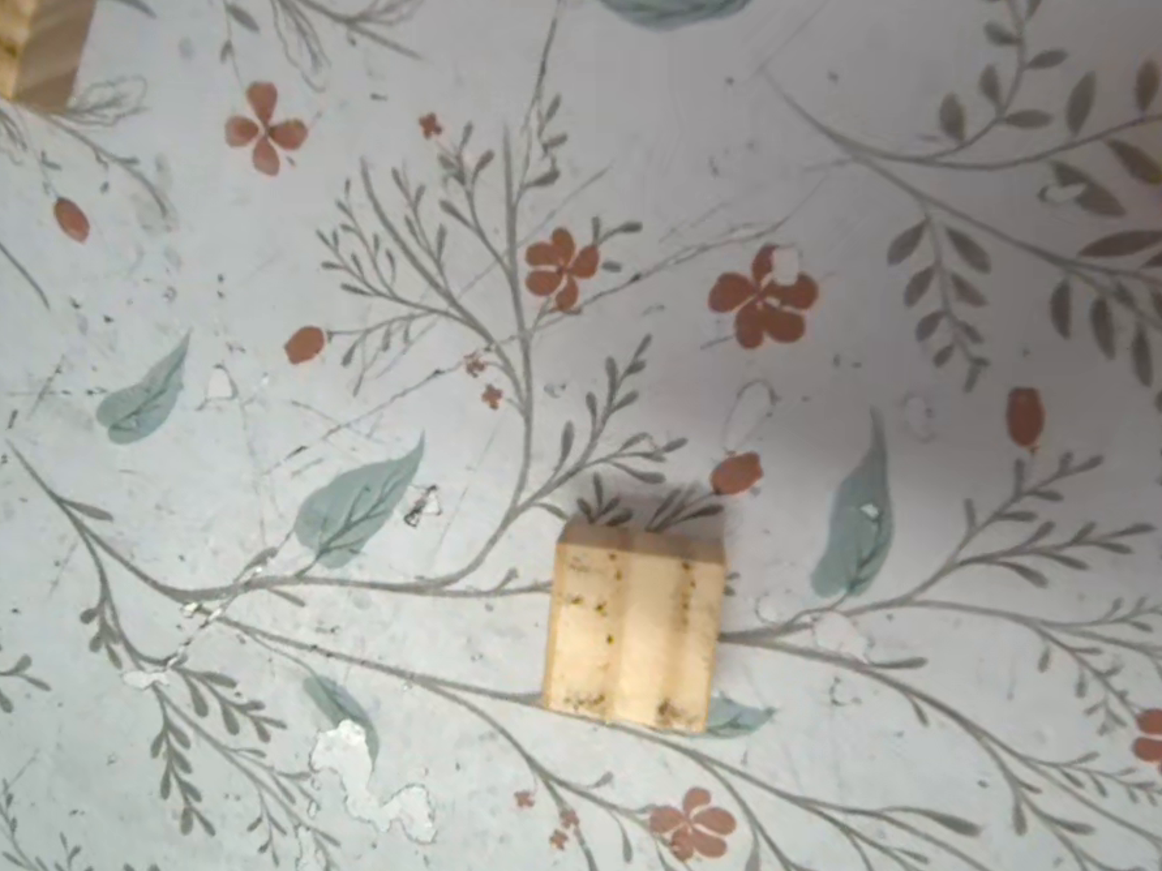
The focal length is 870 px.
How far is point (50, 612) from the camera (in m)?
0.182
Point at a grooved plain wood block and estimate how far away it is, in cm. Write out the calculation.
Pixel: (639, 582)
Edges: (621, 721), (645, 532)
Size in pixels = √((645 − 621)² + (721 − 532)²) = 191 px
Physical size ≈ 3.2 cm
Distance from the camera = focal length × physical size / size in pixels = 870 × 3.2 / 191 = 14.6 cm
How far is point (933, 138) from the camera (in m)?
0.143
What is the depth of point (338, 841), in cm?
18.4
